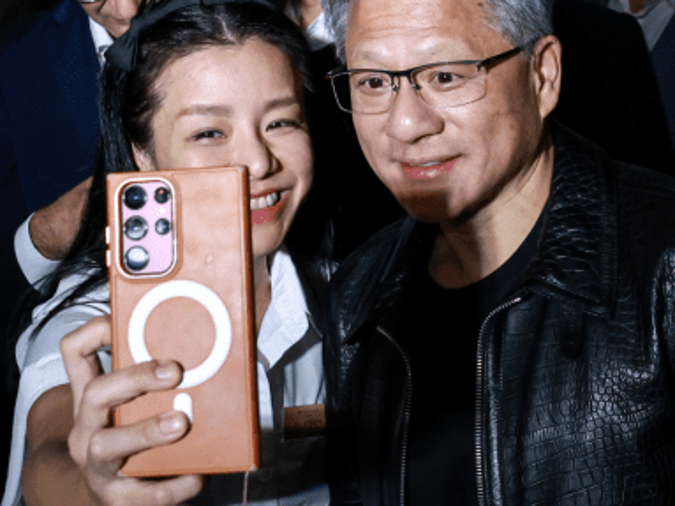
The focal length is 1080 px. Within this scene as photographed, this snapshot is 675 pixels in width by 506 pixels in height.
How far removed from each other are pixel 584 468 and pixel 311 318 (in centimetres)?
56

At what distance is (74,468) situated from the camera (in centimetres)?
131

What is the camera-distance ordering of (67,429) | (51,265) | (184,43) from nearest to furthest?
1. (67,429)
2. (184,43)
3. (51,265)

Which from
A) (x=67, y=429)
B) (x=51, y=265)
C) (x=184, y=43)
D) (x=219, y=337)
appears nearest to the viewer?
(x=219, y=337)

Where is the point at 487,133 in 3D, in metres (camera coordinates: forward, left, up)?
(1.46, -0.20, 0.16)

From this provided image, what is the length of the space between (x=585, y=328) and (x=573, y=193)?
0.67 ft

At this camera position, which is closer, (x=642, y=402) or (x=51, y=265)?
(x=642, y=402)

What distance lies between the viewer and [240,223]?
118cm

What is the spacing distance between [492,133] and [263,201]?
1.14ft

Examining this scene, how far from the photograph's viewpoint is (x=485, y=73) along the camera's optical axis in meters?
1.45

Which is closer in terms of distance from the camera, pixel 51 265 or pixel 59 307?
pixel 59 307

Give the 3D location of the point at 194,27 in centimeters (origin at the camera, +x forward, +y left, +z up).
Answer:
(167, 22, 35)

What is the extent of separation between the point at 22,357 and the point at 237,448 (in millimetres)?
622

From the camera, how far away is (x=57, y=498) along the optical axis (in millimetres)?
1304

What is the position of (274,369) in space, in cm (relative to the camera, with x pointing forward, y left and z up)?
(169, 10, -18)

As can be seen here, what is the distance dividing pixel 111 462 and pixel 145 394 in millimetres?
77

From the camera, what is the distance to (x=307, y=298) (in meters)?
1.78

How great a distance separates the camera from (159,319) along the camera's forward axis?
117 cm

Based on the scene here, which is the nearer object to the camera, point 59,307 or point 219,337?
point 219,337

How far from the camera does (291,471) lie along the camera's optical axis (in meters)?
1.69

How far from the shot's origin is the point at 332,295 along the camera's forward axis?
1.75m

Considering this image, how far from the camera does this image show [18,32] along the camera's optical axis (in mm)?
2685

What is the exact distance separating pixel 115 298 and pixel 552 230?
589 mm
